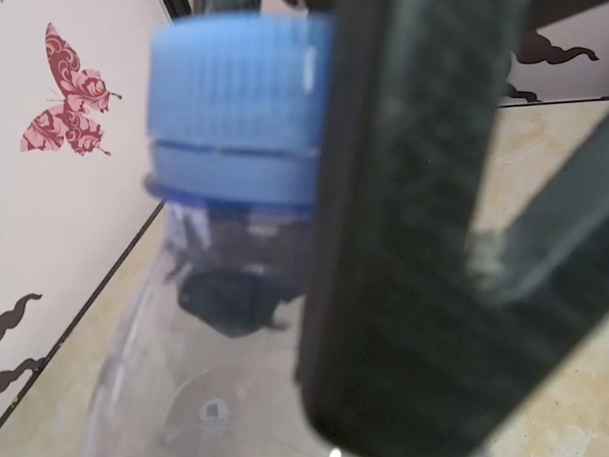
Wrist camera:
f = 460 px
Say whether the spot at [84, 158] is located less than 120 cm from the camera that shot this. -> Yes.
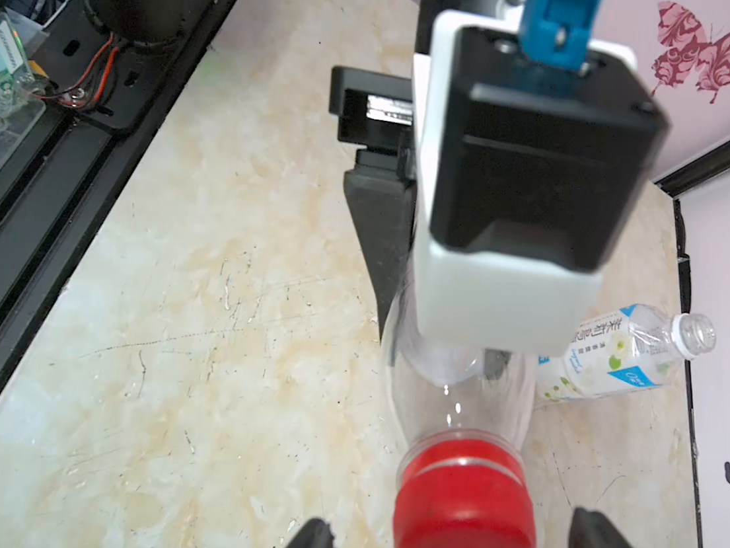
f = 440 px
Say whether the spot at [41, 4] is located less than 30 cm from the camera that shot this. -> No.
